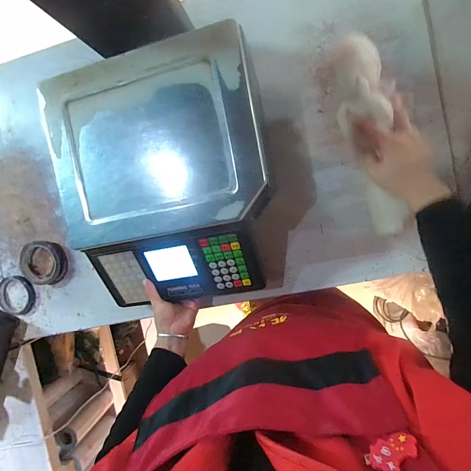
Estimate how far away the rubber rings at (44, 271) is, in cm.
69.3
